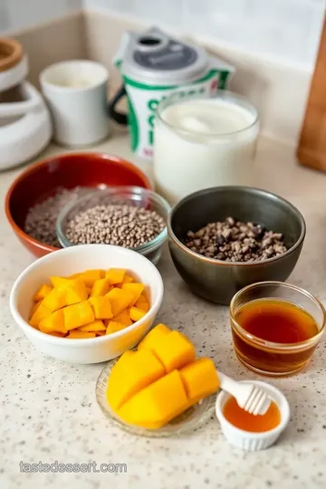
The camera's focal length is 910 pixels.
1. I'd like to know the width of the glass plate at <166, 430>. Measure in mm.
About 91 millimeters.
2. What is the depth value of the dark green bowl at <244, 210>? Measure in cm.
About 89.8 centimeters.
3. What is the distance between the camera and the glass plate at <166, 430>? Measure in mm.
About 740 millimeters.
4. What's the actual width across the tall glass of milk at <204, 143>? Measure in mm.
About 109 millimeters.
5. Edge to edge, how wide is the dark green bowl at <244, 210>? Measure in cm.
About 13.0 centimeters.
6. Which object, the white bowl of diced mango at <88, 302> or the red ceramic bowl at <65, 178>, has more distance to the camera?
The red ceramic bowl.
